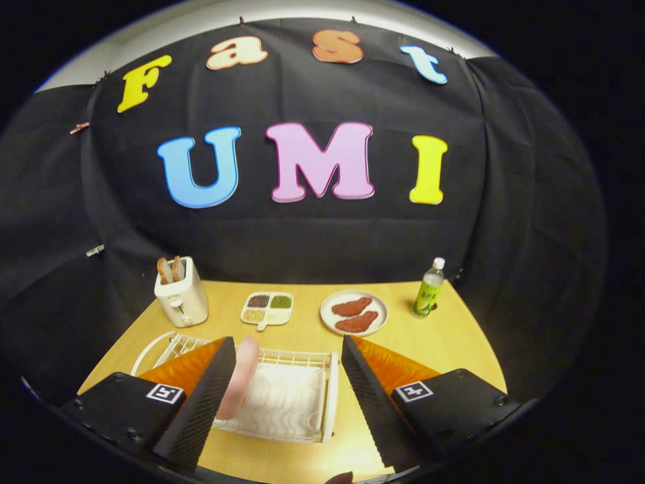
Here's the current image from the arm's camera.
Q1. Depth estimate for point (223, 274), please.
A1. Approximately 82.9 centimetres.

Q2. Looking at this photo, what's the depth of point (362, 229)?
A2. Approximately 79.6 centimetres.

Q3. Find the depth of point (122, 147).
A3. Approximately 53.4 centimetres.

